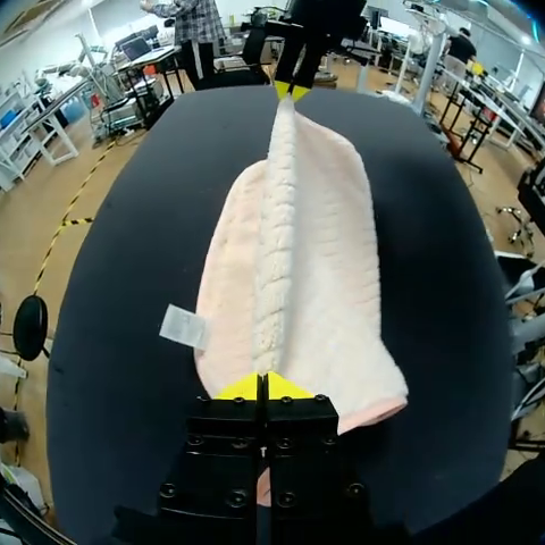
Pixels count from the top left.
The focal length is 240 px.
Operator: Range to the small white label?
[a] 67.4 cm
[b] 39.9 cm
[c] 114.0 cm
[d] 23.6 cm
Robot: [d] 23.6 cm
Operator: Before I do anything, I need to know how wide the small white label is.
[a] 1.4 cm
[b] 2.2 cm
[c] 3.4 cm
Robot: [c] 3.4 cm
